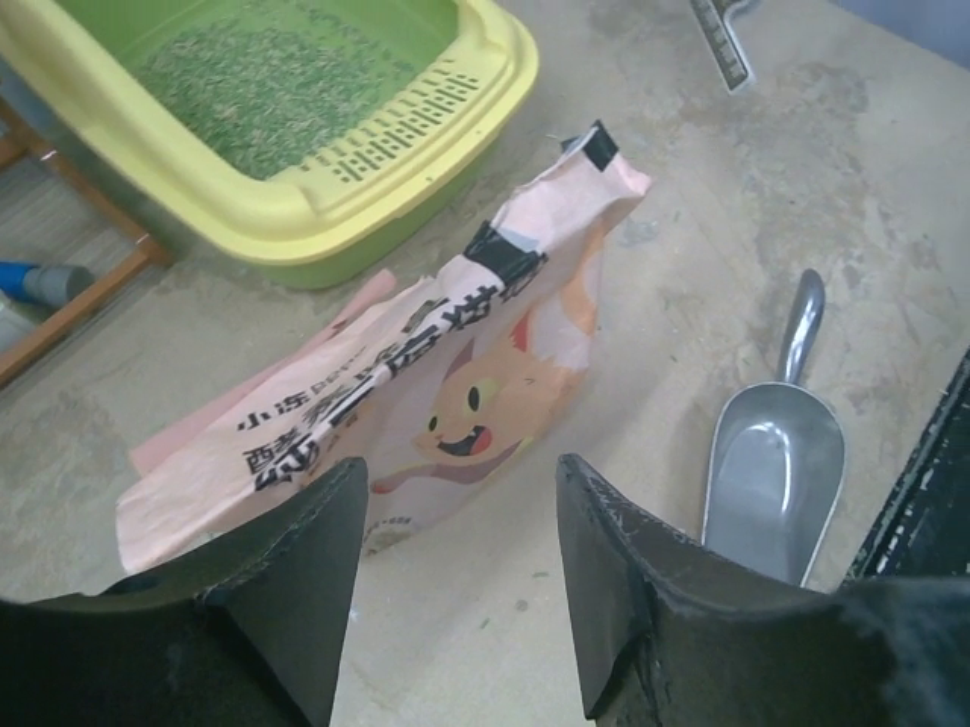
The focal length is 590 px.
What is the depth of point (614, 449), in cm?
39.8
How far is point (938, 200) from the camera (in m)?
0.484
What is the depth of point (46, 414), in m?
0.401
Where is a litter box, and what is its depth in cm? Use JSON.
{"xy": [308, 188], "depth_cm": 35.4}
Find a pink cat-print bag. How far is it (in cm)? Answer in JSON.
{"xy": [449, 374], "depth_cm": 27.3}
